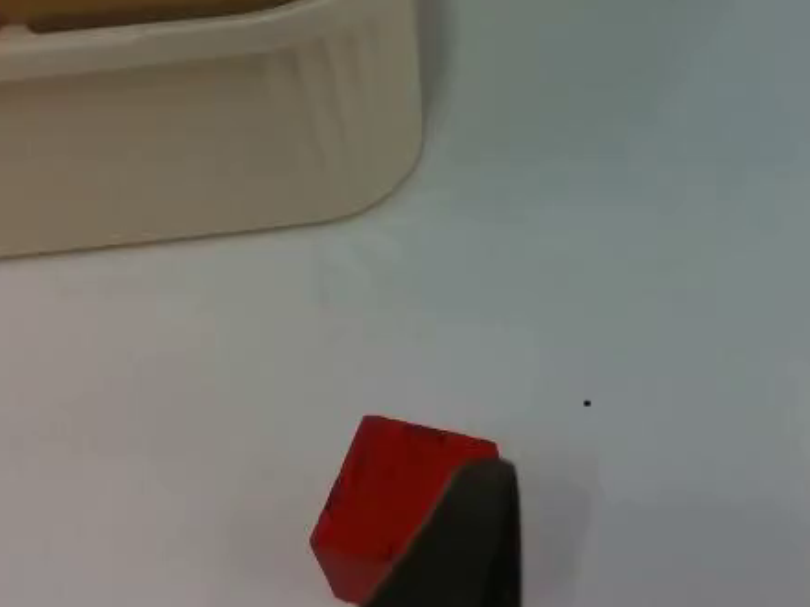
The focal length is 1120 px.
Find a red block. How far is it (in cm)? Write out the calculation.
Location: (398, 468)
Opposite edges: (319, 559), (437, 431)
Size in pixels = sqrt((437 - 319)^2 + (559 - 431)^2) = 174 px
Real size ≈ 5.6 cm
Depth = focal length * real size / size in pixels = 1120 * 5.6 / 174 = 36.0 cm
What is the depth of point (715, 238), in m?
0.51
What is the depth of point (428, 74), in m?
0.58
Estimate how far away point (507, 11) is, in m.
0.61
